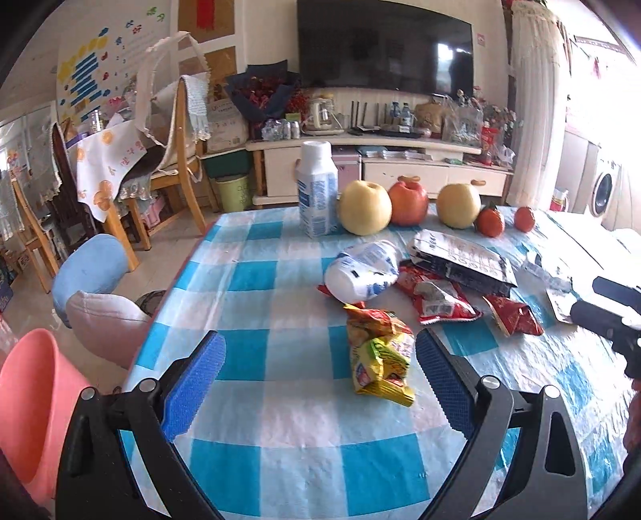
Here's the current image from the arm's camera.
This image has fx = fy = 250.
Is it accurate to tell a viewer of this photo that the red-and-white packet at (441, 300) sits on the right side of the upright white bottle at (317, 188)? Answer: Yes
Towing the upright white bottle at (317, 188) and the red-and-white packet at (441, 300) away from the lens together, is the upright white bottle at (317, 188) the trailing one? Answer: No
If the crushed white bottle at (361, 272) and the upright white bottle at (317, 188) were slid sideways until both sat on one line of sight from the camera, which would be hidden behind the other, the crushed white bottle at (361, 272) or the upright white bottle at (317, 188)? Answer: The upright white bottle
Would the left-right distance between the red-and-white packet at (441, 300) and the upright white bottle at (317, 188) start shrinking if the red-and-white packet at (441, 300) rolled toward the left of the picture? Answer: Yes
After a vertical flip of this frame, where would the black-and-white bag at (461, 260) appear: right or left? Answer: Right
